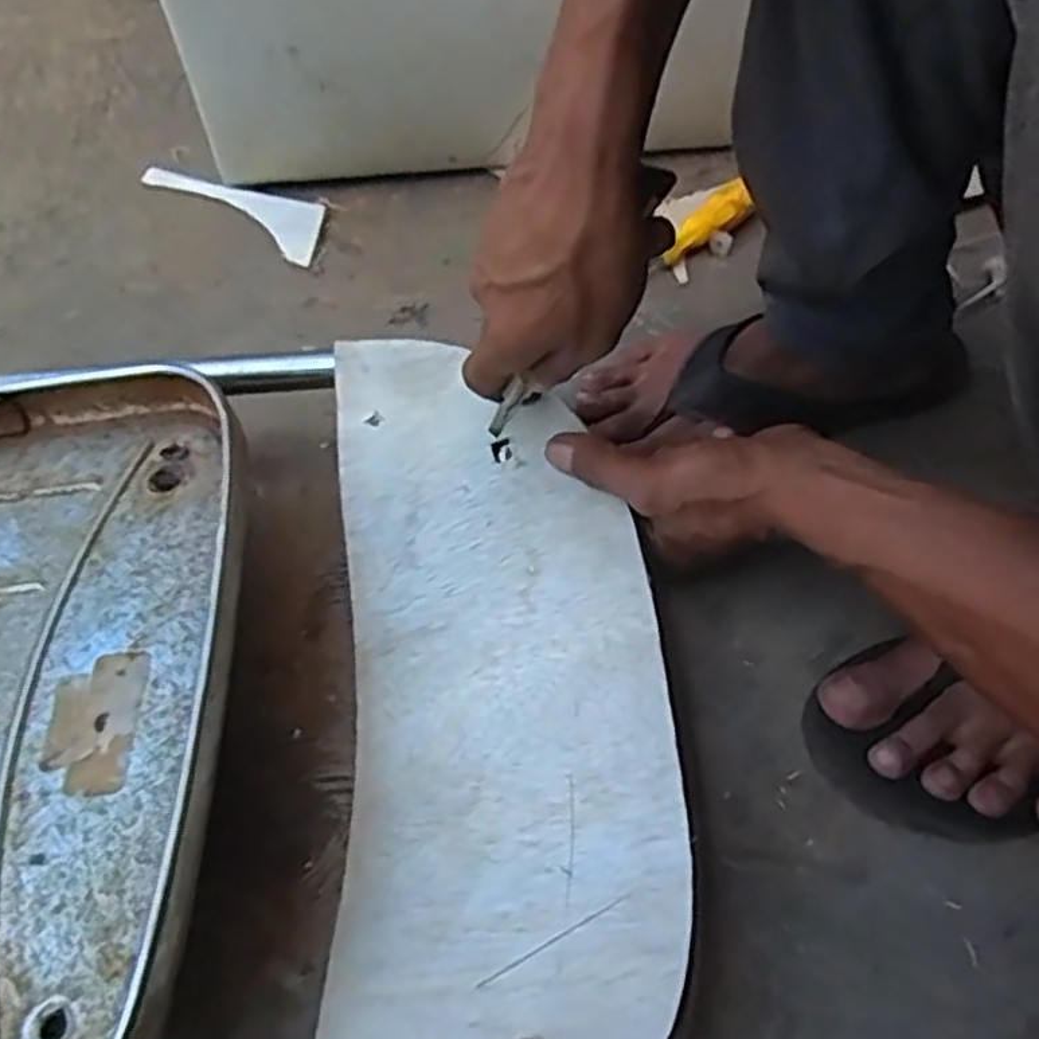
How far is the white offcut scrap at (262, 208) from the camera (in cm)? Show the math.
Edges: (140, 181), (325, 222)
Real size: about 14.8 cm
Size in the image = sqrt((325 - 140)^2 + (222 - 181)^2) = 189 px
Focal length: about 900 px
Distance from the camera = focal length * real size / size in the image = 900 * 14.8 / 189 = 70.5 cm
